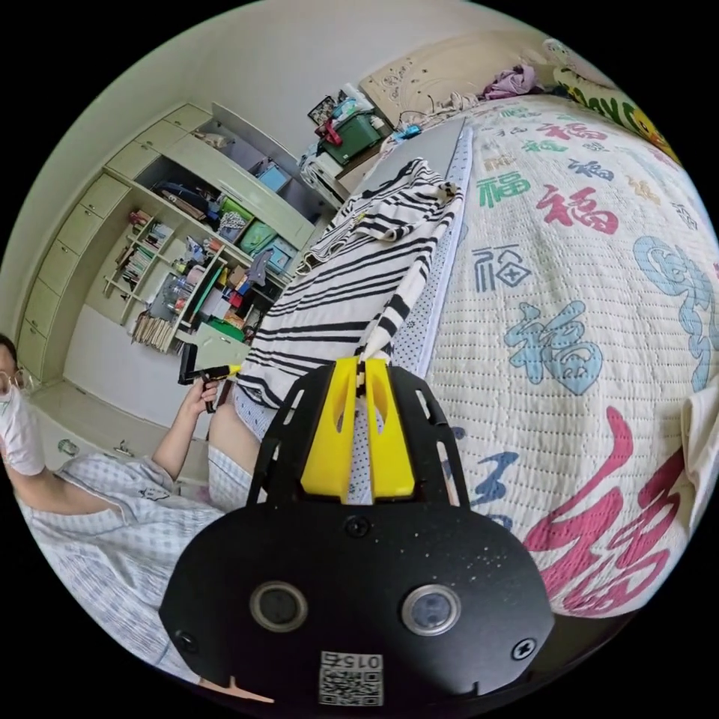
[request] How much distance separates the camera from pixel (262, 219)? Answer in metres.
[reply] 2.367 m.
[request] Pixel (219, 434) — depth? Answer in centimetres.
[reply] 60.0 cm.
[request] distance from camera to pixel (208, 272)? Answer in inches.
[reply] 82.8 in.
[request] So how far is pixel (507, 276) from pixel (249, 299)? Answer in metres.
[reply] 3.261 m.
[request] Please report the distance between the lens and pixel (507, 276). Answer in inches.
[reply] 9.0 in.
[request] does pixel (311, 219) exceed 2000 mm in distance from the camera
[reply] Yes.
